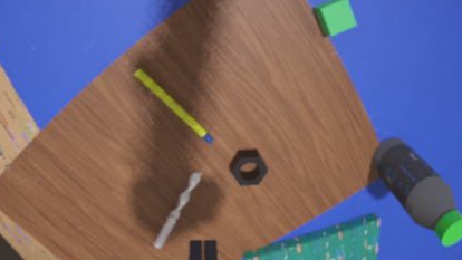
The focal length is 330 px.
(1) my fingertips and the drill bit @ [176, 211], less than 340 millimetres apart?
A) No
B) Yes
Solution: B
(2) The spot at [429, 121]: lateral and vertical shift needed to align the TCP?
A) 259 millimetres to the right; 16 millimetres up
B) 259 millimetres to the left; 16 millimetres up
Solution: A
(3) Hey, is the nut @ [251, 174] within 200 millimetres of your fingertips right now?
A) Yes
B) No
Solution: A
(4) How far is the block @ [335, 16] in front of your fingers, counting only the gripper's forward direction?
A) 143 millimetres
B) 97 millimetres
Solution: A
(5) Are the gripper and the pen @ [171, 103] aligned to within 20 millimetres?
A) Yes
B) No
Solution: B
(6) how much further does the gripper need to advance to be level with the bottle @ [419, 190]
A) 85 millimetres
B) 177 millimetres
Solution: A
